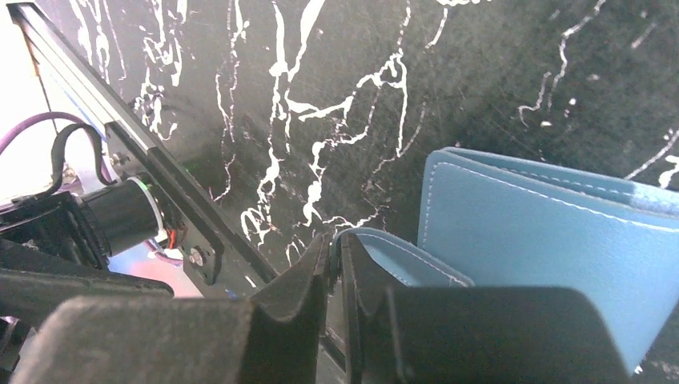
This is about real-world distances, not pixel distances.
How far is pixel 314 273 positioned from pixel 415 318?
0.229ft

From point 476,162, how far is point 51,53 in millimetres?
514

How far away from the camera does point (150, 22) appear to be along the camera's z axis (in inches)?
9.24

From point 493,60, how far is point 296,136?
0.104 m

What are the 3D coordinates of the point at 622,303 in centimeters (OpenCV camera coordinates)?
(8.1, 3.1, 9.9)

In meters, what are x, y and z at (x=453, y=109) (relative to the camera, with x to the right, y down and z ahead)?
(0.041, -0.031, 0.124)

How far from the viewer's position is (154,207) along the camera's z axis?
327mm

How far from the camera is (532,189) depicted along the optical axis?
10.6cm

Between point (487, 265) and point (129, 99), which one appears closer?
point (487, 265)

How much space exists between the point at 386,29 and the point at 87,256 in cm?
29.3

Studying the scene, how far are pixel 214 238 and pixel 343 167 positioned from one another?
0.188 metres

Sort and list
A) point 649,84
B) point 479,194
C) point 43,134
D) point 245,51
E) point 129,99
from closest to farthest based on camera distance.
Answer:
point 649,84 → point 479,194 → point 245,51 → point 129,99 → point 43,134

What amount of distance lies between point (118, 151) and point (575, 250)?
0.414 meters

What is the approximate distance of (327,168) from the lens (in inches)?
6.97

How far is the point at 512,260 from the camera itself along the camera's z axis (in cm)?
11.7

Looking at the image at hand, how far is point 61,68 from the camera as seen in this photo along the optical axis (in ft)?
1.345

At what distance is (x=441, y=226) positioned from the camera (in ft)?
0.436

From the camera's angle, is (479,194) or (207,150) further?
(207,150)

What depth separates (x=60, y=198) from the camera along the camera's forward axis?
275mm

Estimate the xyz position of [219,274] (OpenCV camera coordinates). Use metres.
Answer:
(-0.118, 0.077, 0.339)

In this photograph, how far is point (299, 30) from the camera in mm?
154

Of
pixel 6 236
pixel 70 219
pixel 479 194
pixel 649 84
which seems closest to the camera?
pixel 649 84

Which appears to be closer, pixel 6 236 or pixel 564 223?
pixel 564 223
